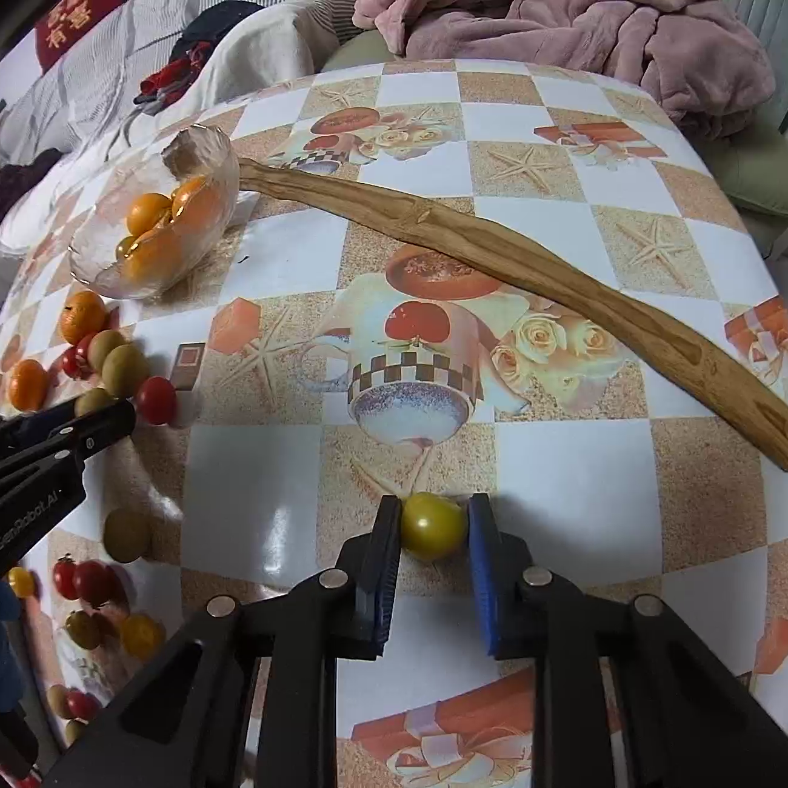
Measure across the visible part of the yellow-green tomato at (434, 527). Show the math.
Real span ≈ 2.2 cm
Endpoints: (434, 494), (434, 560)
Span in pixels = 560 - 494 = 66 px
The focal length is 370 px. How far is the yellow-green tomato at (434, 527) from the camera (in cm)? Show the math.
Distance = focal length · real span / span in pixels = 370 · 2.2 / 66 = 12.3 cm
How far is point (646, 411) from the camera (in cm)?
13.7
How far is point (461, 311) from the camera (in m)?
0.15
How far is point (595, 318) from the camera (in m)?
0.15
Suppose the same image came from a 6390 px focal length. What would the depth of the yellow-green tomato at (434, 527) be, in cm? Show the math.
Distance = focal length · real span / span in pixels = 6390 · 2.2 / 66 = 213.0 cm
